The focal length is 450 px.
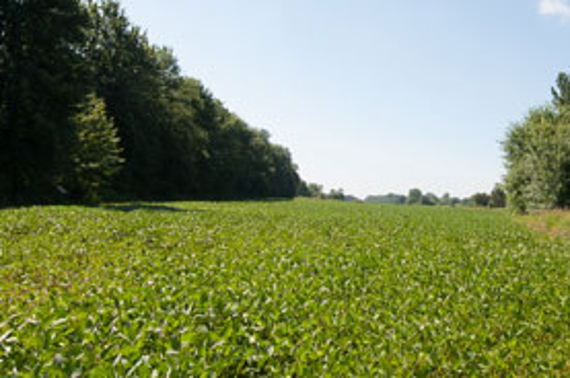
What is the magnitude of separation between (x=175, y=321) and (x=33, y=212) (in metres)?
15.3

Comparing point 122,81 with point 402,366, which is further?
point 122,81

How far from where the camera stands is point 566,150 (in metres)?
25.2

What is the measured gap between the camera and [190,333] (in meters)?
5.01

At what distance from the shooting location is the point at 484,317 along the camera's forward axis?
5.91 metres

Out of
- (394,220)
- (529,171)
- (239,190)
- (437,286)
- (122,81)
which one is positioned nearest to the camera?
(437,286)

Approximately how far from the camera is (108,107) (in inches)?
1844

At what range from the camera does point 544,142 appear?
26663mm

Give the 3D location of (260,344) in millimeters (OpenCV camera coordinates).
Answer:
(-93, 1536, 4994)

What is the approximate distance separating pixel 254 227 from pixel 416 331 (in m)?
12.0

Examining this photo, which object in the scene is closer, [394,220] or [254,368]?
[254,368]

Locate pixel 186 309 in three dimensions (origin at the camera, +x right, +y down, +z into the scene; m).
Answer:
(-0.97, 1.41, 6.26)

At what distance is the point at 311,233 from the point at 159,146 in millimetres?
37336

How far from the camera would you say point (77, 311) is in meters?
6.37

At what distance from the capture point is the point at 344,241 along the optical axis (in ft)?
44.5

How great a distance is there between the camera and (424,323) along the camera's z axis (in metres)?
5.48

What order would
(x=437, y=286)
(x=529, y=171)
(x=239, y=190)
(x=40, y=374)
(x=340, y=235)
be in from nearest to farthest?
(x=40, y=374) < (x=437, y=286) < (x=340, y=235) < (x=529, y=171) < (x=239, y=190)

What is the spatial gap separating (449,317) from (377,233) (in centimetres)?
1051

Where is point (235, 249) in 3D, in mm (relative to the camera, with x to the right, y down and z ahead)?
(-795, 1326, 11429)

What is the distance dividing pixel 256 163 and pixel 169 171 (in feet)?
81.8

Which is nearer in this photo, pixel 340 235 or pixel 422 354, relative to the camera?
pixel 422 354

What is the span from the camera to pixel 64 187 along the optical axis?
114 ft

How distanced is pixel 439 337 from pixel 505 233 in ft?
46.0
